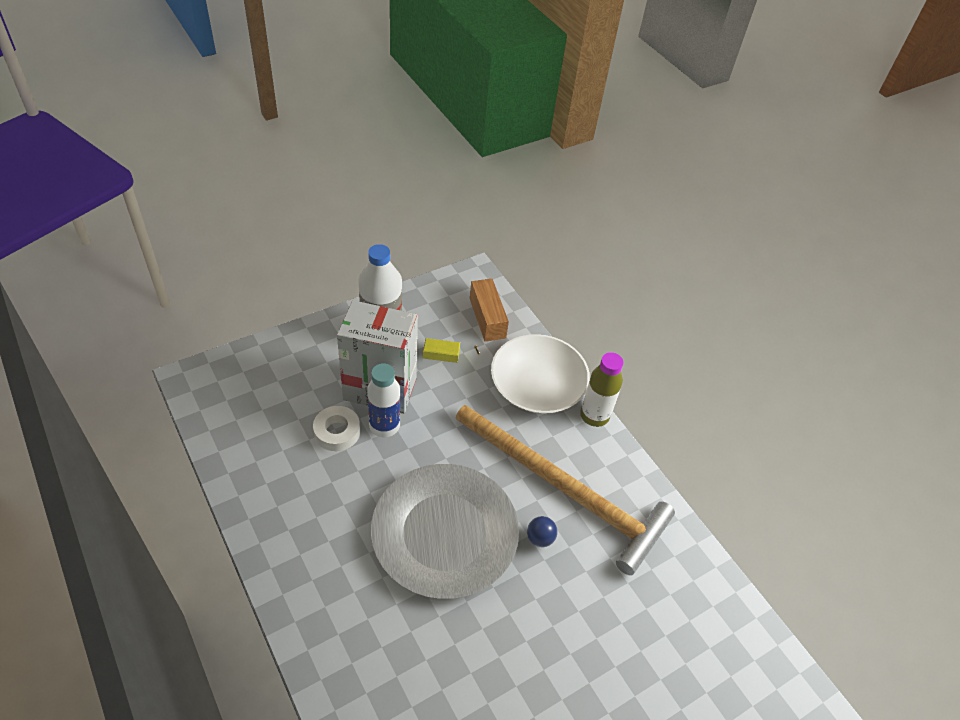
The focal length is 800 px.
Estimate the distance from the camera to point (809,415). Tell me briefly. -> Somewhere near 226.5 cm.
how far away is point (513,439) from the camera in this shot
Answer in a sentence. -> It's about 112.6 cm away.
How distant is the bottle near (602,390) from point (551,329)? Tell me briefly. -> ~128.8 cm
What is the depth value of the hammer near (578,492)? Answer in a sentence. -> I'd estimate 108.2 cm.
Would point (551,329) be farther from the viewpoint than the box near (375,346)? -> Yes.
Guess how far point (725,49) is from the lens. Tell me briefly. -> Close to 317.5 cm.
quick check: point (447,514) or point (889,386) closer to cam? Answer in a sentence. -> Point (447,514) sits closer.
